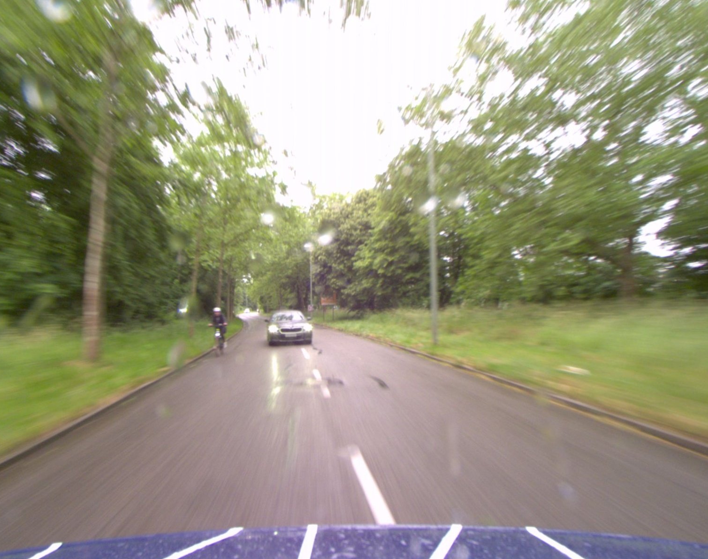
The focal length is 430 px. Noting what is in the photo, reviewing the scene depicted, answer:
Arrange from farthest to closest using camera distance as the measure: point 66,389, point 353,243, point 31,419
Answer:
point 353,243 → point 66,389 → point 31,419

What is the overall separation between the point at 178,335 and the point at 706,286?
28.9 metres

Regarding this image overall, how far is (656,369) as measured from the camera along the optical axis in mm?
8932

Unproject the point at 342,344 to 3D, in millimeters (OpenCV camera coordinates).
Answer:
(-620, 2877, 18713)

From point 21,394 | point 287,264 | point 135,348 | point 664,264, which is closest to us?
point 21,394

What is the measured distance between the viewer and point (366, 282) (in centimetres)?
3313

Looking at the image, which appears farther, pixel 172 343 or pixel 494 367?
pixel 172 343

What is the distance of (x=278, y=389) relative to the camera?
8.63 metres

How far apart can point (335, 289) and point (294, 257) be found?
1762cm

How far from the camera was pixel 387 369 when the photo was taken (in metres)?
11.3

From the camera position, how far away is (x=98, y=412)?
6.41 meters

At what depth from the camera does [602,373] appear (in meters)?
8.93

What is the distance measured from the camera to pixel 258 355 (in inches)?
586

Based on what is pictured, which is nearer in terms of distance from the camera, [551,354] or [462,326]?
[551,354]

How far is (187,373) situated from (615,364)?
10456mm

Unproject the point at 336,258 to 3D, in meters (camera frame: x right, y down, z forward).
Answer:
(-1.84, -1.84, 38.42)

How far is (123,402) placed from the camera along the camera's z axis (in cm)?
742

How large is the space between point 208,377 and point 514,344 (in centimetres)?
961

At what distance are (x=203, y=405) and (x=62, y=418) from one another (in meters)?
2.24

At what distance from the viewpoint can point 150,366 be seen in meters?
11.1

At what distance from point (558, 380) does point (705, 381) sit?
2188 mm

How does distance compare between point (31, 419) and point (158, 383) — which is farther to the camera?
point (158, 383)

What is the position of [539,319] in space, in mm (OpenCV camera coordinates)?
(6215, 1401, 15187)
